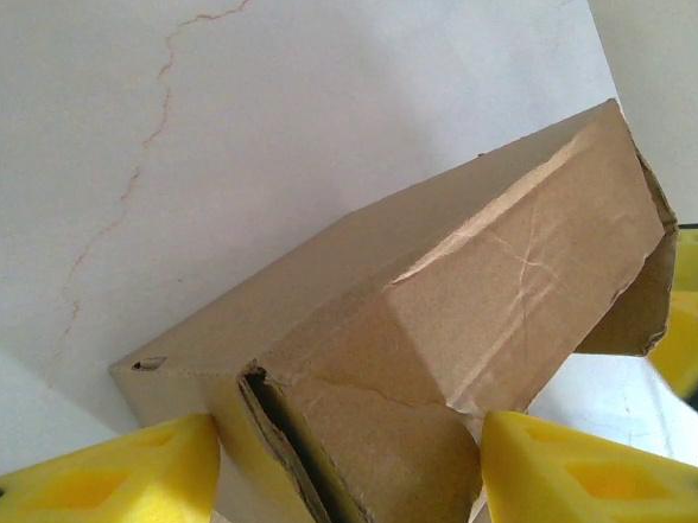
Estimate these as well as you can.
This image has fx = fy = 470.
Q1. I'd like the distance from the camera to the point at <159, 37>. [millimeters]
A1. 225 mm

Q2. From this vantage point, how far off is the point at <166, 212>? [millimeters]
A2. 214 mm

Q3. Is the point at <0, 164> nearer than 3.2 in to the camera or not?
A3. No

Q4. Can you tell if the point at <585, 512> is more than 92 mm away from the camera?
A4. No

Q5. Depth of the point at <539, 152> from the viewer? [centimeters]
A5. 13.3 cm

